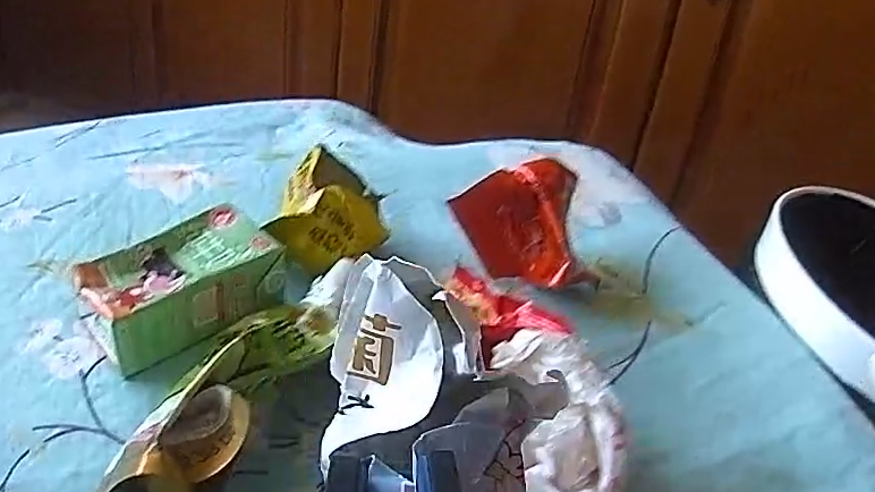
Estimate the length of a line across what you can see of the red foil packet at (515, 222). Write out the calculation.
Actual size ≈ 5.6 cm
Opposite edges: (510, 168), (521, 282)
Size in pixels = √((521 − 510)² + (282 − 168)²) = 115 px
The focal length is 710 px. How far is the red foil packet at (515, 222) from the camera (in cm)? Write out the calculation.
Depth = focal length × actual size / size in pixels = 710 × 5.6 / 115 = 34.6 cm
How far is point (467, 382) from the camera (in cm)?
14.0
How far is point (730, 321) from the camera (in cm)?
33.7
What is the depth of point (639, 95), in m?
0.82
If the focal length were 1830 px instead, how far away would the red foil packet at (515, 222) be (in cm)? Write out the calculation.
Depth = focal length × actual size / size in pixels = 1830 × 5.6 / 115 = 89.1 cm
